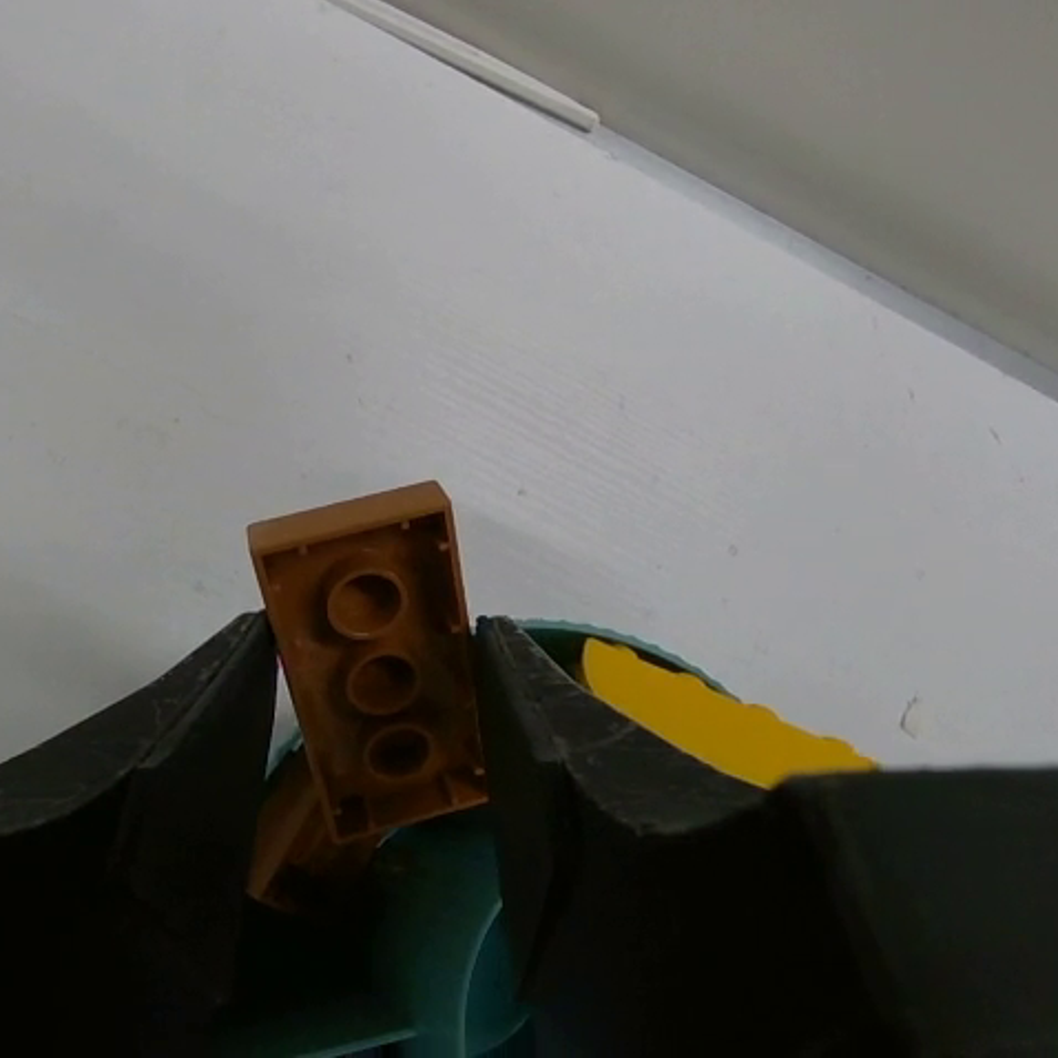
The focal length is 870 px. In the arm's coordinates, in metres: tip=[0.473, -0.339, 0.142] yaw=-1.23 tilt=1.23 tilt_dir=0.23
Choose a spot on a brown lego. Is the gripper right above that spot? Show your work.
Brown lego: pixel (361, 576)
Going straight down, the gripper lands at: (370, 633)
Offset right in the image ≈ -0.005 m
Offset up in the image ≈ 0.007 m
Image right, in the arm's axes = (cos(yaw), sin(yaw)) = (cos(-1.23), sin(-1.23)) = (0.334, -0.942)
Image up, in the arm's axes = (-sin(yaw), cos(yaw)) = (0.942, 0.334)
Move = offset right × image right + offset up × image up = -0.005 × (0.334, -0.942) + 0.007 × (0.942, 0.334) = (0.005, 0.007) m
New position = tip + move = (0.473, -0.339) + (0.005, 0.007) = (0.478, -0.332) m
Length of the move = √(0.005² + 0.007²) = 0.009 m
Lined up (within 0.02 m)? 0.009 < 0.02, so yes
